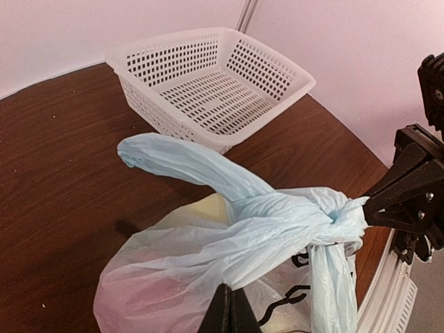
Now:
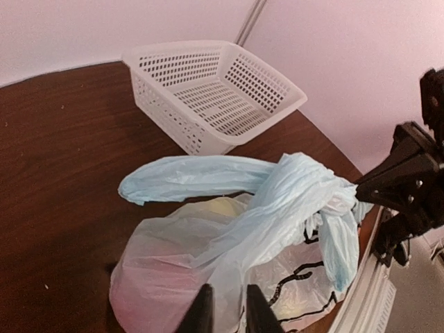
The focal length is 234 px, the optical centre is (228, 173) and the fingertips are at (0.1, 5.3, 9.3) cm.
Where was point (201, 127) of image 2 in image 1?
[190, 128]
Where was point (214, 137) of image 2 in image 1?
[204, 138]
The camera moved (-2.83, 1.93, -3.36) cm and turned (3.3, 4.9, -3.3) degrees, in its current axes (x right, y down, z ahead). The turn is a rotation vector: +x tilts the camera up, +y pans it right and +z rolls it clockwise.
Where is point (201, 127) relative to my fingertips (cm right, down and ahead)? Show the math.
Match in image 1: (190, 128)
Lens distortion: small
Without the rotation = (190, 128) rotated by (-3.3, -4.9, 3.3) degrees = (172, 138)
Parallax in x = 172 − 201 = -29 px
Pixels from centre = 172 − 228 = -56 px
Depth = (focal length × move right − pixels from centre × move ahead) / parallax = (234 × (-2.83) − (-56) × (-3.36)) / (-29) = (-662.22 − 188.16) / (-29) = -850.38 / (-29) = 29.3 cm
Right of the camera = (x − centre x) × depth / focal length = (201 − 228) × 29.3 / 234 = -3.4 cm
Down from the camera = (y − centre y) × depth / focal length = (127 − 173) × 29.3 / 234 = -5.8 cm
From the fingertips = (right, down, depth) − fingertips = (-3.4, -5.8, 29.3) − (0.1, 5.3, 9.3) = (-3.5, -11.1, 20.0) cm
Between the fingers? no
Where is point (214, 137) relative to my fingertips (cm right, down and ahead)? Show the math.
Match in image 1: (204, 138)
Lens distortion: small
Without the rotation = (204, 138) rotated by (-3.3, -4.9, 3.3) degrees = (185, 149)
Parallax in x = 185 − 214 = -29 px
Pixels from centre = 185 − 228 = -43 px
Depth = (focal length × move right − pixels from centre × move ahead) / parallax = (234 × (-2.83) − (-43) × (-3.36)) / (-29) = (-662.22 − 144.48) / (-29) = -806.7 / (-29) = 27.8 cm
Right of the camera = (x − centre x) × depth / focal length = (214 − 228) × 27.8 / 234 = -1.7 cm
Down from the camera = (y − centre y) × depth / focal length = (137 − 173) × 27.8 / 234 = -4.3 cm
From the fingertips = (right, down, depth) − fingertips = (-1.7, -4.3, 27.8) − (0.1, 5.3, 9.3) = (-1.8, -9.6, 18.5) cm
Between the fingers? no
